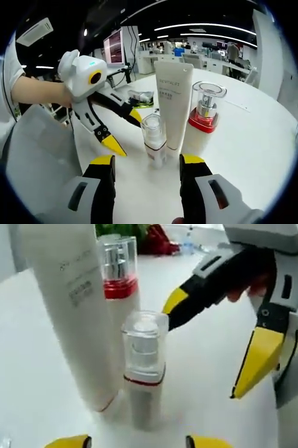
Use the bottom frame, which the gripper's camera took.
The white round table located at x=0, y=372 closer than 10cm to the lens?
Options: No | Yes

No

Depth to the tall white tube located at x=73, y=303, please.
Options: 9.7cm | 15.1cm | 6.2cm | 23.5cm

9.7cm

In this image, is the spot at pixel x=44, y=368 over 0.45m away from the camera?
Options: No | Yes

No

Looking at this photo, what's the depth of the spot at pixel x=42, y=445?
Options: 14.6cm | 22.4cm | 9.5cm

14.6cm

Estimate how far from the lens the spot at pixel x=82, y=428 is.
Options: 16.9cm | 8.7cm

16.9cm

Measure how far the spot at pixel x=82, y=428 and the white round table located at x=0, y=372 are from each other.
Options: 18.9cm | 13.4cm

18.9cm

